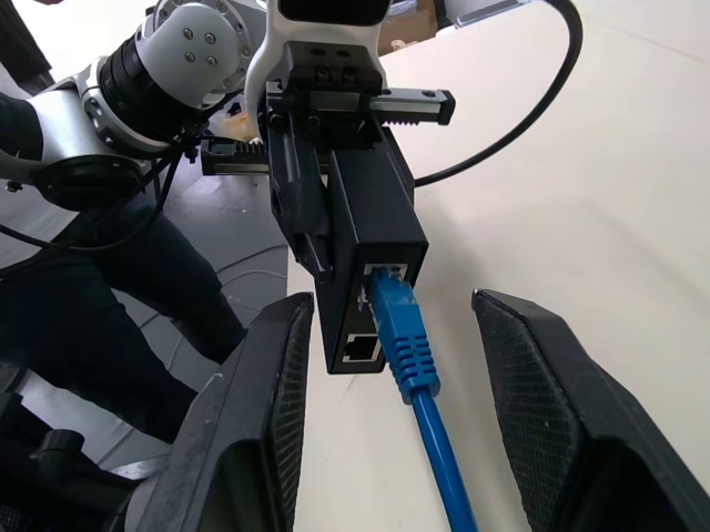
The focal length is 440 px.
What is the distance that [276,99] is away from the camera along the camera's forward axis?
15.1 cm

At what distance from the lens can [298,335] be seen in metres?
0.08

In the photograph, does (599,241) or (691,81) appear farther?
(691,81)

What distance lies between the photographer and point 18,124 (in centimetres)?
23.5

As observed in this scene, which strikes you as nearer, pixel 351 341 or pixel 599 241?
pixel 351 341

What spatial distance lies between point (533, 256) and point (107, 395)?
2.200 feet

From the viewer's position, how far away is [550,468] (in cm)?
6.4

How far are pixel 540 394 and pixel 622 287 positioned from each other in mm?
204

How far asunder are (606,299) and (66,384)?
70.2cm

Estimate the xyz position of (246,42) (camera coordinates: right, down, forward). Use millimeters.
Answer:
(-51, -111, 217)

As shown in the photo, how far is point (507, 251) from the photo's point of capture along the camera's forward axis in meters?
0.28

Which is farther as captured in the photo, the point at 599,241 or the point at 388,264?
the point at 599,241

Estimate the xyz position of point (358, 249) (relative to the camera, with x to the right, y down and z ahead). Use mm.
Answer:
(2, -4, 109)

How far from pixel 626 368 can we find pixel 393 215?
0.16 meters

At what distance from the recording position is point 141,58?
0.22 m

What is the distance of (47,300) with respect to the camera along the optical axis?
56.2cm

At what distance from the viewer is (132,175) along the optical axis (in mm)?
276

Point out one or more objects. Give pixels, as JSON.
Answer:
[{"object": "blue Ethernet cable", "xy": [412, 353]}]
